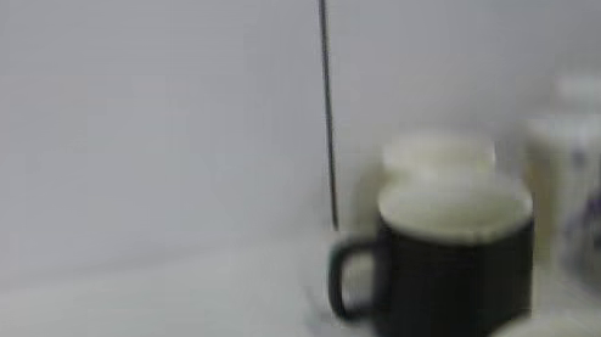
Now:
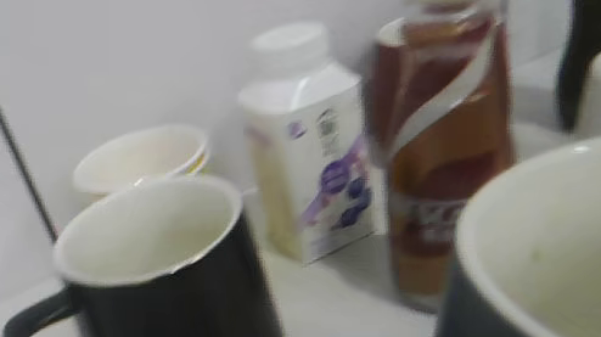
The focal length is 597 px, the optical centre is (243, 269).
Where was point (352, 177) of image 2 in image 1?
out of view
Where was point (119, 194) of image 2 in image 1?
[426, 176]
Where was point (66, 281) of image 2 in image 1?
[383, 228]
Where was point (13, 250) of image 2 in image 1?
[305, 202]
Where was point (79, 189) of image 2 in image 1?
[387, 167]
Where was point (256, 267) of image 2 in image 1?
[526, 254]
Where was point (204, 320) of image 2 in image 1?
[481, 281]
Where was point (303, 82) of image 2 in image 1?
[594, 122]
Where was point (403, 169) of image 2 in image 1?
out of view
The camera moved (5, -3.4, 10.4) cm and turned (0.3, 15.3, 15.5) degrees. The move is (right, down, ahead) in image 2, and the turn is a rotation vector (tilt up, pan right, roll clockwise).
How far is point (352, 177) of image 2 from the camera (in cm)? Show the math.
Match in image 1: out of view, so can't triangulate
Depth by eye: about 33.3 cm
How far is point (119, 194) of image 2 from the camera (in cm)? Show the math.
Match in image 1: (426, 176)
Lens distortion: small
With the camera's turn undone = (426, 176) rotated by (-0.3, -15.3, -15.5) degrees = (234, 160)
Parallax in x = 234 - 119 = 115 px
Pixels from centre = 234 - 243 = -9 px
Depth = (focal length * move right - pixels from centre * move ahead) / parallax = (597 * 5 - (-9) * 10.4) / 115 = (2985 - (-93.6)) / 115 = 3078.6 / 115 = 26.8 cm
